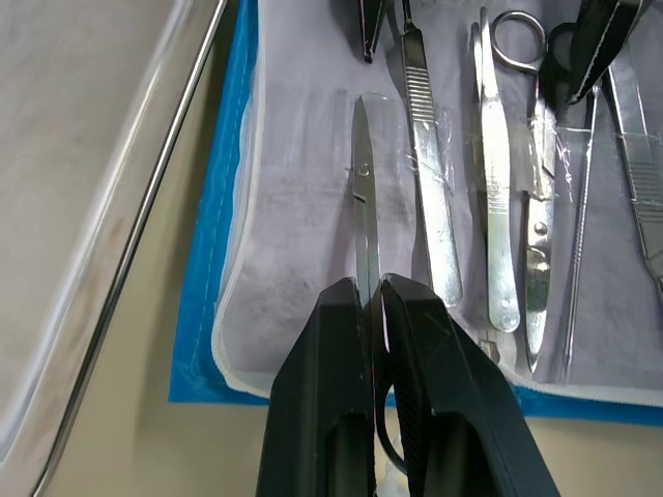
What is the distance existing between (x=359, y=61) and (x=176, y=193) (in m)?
0.082

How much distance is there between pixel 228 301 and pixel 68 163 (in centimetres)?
7.9

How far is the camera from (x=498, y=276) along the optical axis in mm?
133

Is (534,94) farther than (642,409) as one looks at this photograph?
Yes

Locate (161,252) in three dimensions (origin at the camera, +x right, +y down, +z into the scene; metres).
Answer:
(-0.057, 0.001, 0.135)

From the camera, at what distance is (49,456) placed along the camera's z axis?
0.360 ft

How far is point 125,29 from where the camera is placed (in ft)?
0.517

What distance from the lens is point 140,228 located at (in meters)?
0.120

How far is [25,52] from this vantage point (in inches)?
6.15

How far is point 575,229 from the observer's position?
5.45 inches

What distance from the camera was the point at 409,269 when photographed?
13.0 cm

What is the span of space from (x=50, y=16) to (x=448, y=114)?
161 millimetres

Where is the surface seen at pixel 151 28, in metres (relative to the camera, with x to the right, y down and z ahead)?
(-0.070, -0.086, 0.157)

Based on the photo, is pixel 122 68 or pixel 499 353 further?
pixel 122 68

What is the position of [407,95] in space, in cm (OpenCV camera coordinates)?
(2.8, -5.6, 14.7)

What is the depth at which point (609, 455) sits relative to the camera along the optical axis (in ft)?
0.410

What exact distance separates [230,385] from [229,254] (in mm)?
39

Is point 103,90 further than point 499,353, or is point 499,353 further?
point 103,90

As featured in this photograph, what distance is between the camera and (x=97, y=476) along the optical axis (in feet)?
0.390

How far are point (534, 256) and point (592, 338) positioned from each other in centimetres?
3.2

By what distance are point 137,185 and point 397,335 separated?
9.2 centimetres
